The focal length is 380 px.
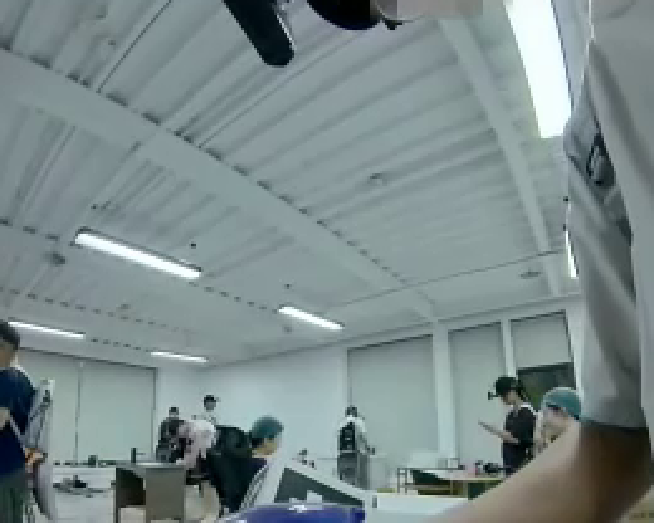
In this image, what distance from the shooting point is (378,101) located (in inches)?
88.15

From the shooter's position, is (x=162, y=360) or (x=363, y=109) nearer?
(x=363, y=109)

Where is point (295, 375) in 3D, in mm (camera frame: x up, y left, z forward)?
(-1466, 393, 4709)

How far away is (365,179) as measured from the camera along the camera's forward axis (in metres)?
2.872

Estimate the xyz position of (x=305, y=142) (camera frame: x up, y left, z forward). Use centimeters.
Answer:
(77.6, 12.8, 249.2)

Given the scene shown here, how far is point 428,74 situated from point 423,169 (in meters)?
0.823

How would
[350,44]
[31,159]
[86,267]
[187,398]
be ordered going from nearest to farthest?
[350,44] < [31,159] < [86,267] < [187,398]

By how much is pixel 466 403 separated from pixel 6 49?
16.680ft

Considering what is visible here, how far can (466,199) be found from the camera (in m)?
3.097

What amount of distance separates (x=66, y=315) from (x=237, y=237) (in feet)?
7.907

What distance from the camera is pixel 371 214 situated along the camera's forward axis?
10.736 feet

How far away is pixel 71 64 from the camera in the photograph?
1.695 meters

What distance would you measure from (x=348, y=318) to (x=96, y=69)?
380.1 centimetres

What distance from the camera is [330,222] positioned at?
3335 mm

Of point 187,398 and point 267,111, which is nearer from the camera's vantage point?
point 267,111

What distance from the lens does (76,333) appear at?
12.391ft

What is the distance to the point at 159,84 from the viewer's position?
1939mm

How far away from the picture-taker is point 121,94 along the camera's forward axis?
76.49 inches

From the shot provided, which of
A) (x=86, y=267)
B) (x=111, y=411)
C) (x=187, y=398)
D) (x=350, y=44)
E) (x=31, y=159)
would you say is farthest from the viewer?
(x=187, y=398)

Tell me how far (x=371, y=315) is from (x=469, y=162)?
8.239 feet

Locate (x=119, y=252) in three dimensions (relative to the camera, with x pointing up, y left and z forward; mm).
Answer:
(125, 1593, 2711)

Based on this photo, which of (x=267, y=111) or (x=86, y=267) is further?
(x=86, y=267)

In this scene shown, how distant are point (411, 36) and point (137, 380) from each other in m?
4.346
